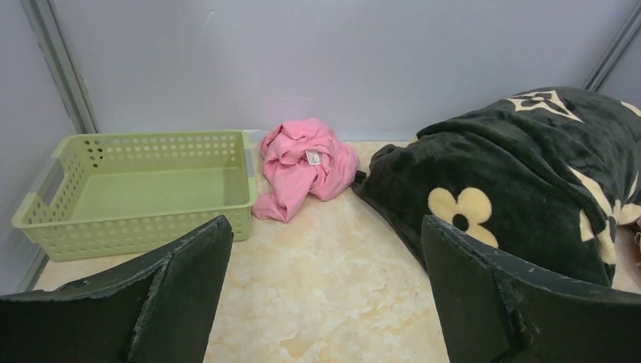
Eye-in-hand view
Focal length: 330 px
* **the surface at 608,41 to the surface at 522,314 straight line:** 1071 millimetres.
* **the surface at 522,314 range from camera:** 74 millimetres.
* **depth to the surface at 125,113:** 671 millimetres.
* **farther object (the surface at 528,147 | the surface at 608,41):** The surface at 608,41.
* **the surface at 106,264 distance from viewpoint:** 449 millimetres.
